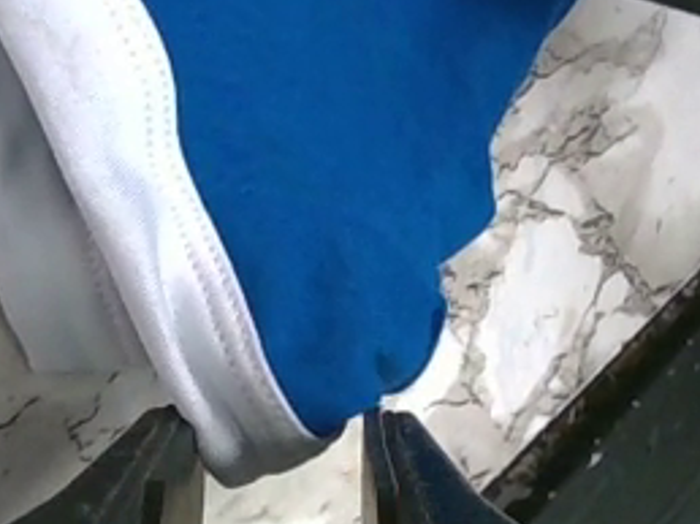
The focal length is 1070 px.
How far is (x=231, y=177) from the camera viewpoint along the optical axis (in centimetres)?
16.4

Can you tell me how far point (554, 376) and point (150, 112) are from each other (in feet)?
0.531

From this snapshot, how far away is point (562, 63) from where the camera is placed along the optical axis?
263 millimetres

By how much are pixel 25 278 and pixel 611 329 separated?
0.185 meters

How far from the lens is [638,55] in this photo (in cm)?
29.1

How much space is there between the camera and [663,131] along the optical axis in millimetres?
306

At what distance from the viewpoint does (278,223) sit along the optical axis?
16.7 cm

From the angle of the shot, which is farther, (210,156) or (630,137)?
(630,137)

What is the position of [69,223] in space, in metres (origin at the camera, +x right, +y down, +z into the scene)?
(-0.039, -0.005, 0.148)

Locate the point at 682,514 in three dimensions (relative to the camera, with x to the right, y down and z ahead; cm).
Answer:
(10.3, 7.9, 33.0)

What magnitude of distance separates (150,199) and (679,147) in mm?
217

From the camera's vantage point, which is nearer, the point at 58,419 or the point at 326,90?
the point at 58,419

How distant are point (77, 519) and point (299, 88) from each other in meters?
0.098

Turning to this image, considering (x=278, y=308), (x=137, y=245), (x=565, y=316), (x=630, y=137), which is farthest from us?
(x=630, y=137)

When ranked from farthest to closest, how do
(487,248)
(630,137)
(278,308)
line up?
(630,137), (487,248), (278,308)

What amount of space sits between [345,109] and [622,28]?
12.7 centimetres

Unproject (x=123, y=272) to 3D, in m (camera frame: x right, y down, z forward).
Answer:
(-0.029, 0.001, 0.135)

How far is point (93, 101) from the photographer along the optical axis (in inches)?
5.21

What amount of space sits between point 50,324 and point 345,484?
8.2cm

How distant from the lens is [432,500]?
10.4cm

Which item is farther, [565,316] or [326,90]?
[565,316]

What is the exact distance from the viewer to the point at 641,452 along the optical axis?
31.0cm

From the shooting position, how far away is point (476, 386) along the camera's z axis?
9.60 inches
